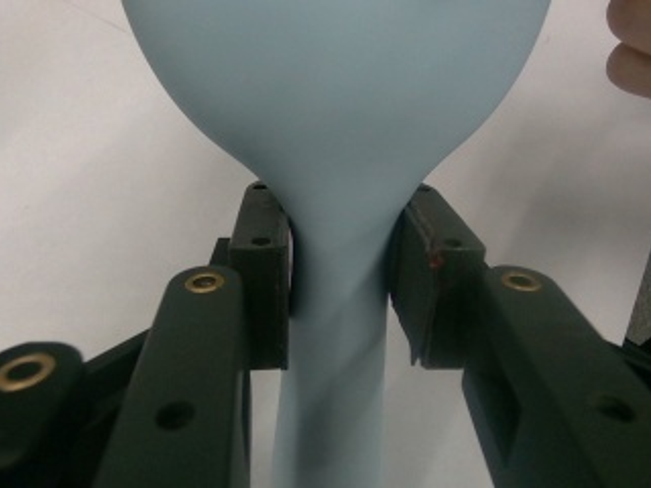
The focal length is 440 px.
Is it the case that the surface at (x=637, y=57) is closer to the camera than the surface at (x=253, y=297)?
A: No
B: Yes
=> A
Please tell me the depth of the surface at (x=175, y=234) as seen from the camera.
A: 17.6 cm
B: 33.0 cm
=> A
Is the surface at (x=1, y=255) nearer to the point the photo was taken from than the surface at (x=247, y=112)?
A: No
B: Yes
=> A
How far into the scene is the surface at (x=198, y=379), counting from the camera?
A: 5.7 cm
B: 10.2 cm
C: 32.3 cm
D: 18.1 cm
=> A
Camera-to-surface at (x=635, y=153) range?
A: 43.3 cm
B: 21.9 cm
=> B
